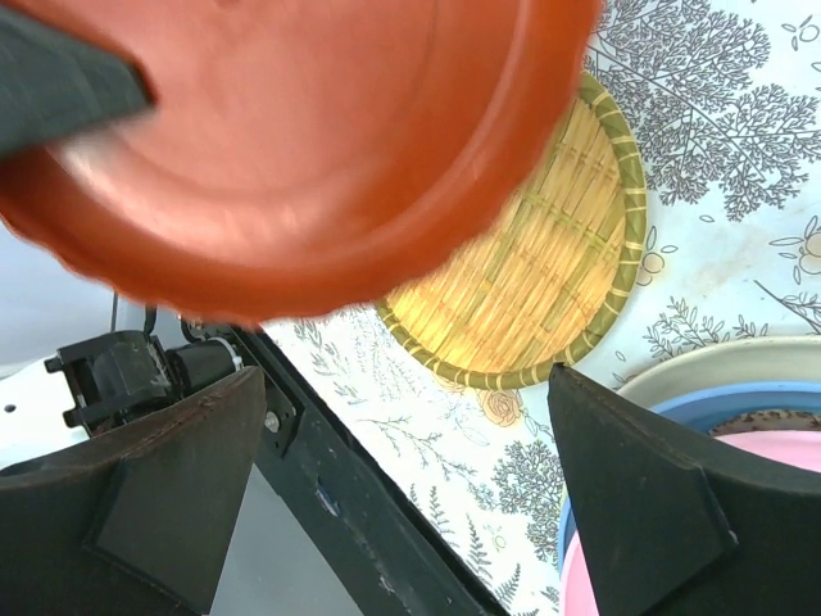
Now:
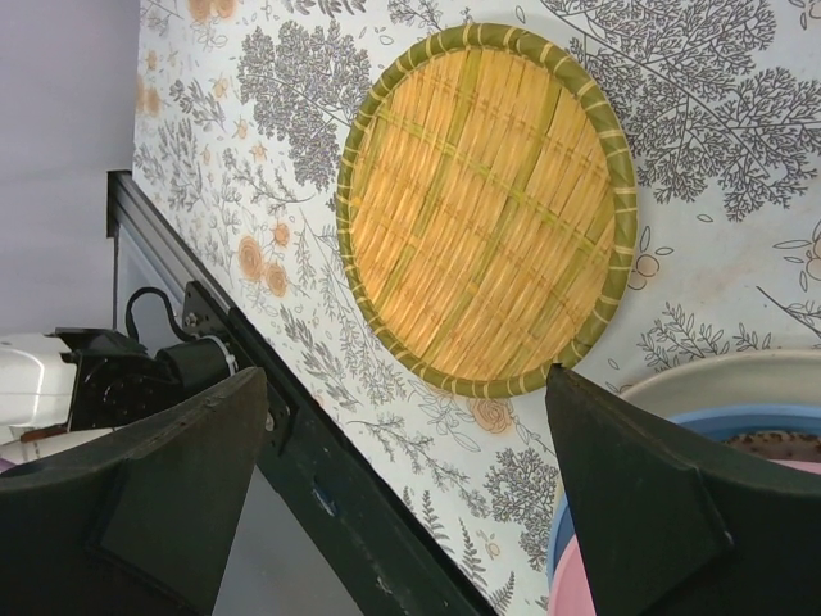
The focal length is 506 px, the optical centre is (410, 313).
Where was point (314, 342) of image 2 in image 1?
[324, 342]
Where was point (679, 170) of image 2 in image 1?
[683, 174]
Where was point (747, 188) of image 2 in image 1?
[745, 190]
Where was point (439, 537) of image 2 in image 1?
[445, 532]
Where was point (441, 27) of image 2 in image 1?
hidden
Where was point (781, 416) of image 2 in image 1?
[780, 393]
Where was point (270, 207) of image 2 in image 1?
hidden
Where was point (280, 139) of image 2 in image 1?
hidden
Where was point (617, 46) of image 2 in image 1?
[627, 63]
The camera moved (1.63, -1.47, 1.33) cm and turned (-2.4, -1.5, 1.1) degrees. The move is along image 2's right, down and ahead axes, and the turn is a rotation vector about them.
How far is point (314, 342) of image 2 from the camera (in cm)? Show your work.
In image 1: (324, 342)
Lens distortion: small
Without the rotation = (324, 342) rotated by (2.4, 1.5, -1.1) degrees = (338, 322)
Disparity in x = 338 − 314 = 24 px
Pixels from centre = 338 − 410 = -72 px
Depth = (focal length × move right − pixels from centre × move ahead) ÷ disparity = (506 × 1.63 − (-72) × 1.33) ÷ 24 = (824.78 − (-95.76)) ÷ 24 = 920.54 ÷ 24 = 38.4 cm
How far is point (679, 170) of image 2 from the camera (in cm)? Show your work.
In image 1: (683, 174)
Lens distortion: small
Without the rotation = (683, 174) rotated by (2.4, 1.5, -1.1) degrees = (701, 143)
Disparity in y = 143 − 170 = -27 px
Pixels from centre = 143 − 313 = -170 px
Depth = (focal length × move down − pixels from centre × move ahead) ÷ disparity = (506 × (-1.47) − (-170) × 1.33) ÷ (-27) = (-743.82 − (-226.1)) ÷ (-27) = -517.72 ÷ (-27) = 19.2 cm
